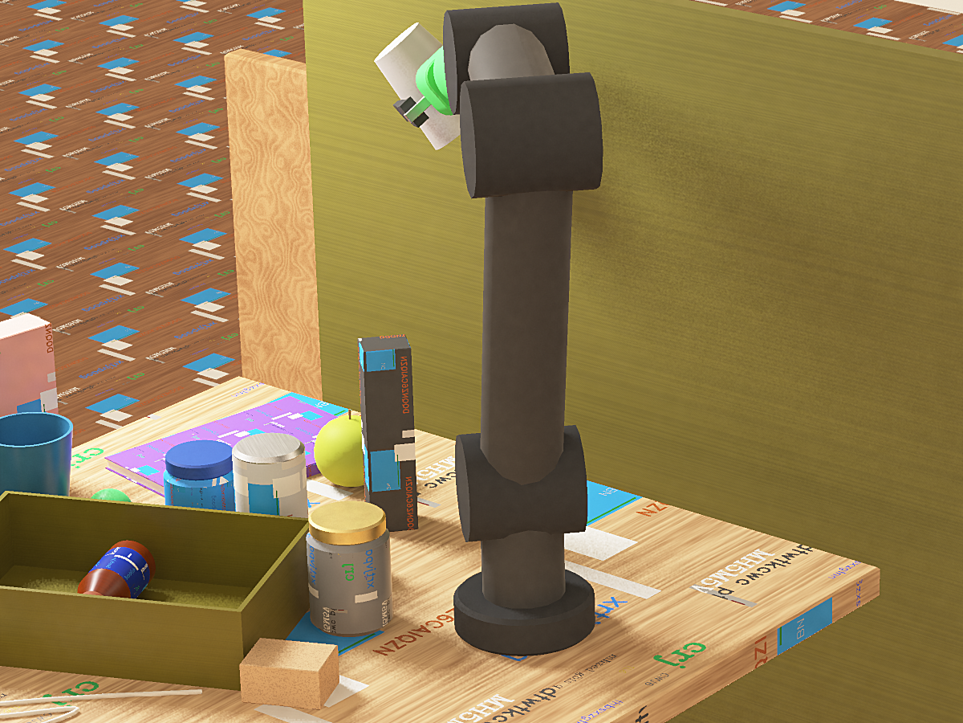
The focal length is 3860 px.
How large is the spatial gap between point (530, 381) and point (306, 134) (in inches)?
74.57

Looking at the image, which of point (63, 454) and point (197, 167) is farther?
point (197, 167)

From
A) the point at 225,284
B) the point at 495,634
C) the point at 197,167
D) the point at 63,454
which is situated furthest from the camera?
the point at 197,167

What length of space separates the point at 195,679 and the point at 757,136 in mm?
762

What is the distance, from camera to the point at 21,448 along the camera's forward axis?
354.9 centimetres

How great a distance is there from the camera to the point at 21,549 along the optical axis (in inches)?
139.76

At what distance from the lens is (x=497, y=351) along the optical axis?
322.8 cm

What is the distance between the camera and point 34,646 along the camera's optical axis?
334.9 centimetres

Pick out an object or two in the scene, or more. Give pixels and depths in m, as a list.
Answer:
- box (290,673): 3.262 m
- jar (349,569): 3.369 m

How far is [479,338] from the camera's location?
155.07 inches

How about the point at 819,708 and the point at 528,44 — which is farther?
the point at 819,708

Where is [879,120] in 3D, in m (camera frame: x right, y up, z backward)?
(0.363, 0.219, -3.521)

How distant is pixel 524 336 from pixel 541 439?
4.56 inches

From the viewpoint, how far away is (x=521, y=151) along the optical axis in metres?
3.07

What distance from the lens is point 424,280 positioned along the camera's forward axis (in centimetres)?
396.6

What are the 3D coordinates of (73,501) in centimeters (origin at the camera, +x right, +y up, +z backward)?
(-37.1, -12.7, -351.5)

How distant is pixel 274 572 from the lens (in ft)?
11.01

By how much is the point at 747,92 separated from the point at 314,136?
1.900 ft
